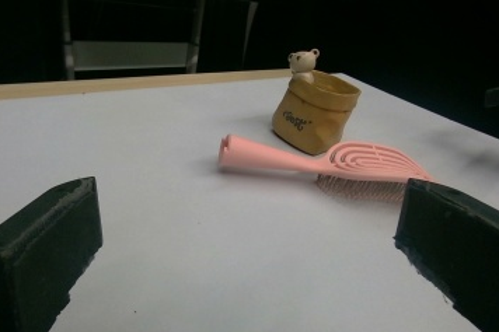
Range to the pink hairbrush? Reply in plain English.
Relative to the camera, the pink hairbrush sits at a depth of 28 cm.
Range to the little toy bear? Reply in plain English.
Relative to the camera, the little toy bear sits at a depth of 33 cm.
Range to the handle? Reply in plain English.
Relative to the camera, the handle sits at a depth of 28 cm.
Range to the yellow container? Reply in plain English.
Relative to the camera, the yellow container sits at a depth of 33 cm.
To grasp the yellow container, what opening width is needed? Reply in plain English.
The yellow container measures 7 cm across.
